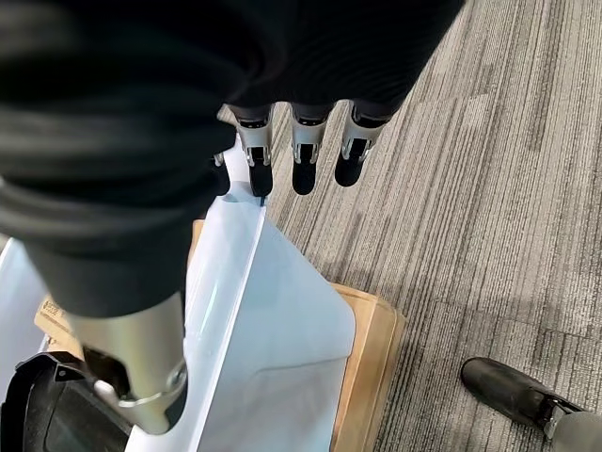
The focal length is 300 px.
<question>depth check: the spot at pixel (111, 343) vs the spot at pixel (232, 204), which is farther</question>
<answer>The spot at pixel (232, 204)</answer>
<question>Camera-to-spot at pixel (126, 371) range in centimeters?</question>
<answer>7.0 cm</answer>
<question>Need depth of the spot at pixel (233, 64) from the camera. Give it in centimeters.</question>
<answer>5.2 cm</answer>
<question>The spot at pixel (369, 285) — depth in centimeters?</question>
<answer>63.1 cm</answer>
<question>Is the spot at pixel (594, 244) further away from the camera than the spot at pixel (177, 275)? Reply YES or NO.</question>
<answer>YES</answer>
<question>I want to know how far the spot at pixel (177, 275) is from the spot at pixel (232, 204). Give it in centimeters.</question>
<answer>9.9 cm</answer>
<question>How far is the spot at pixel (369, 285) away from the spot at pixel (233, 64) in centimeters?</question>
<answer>62.0 cm</answer>
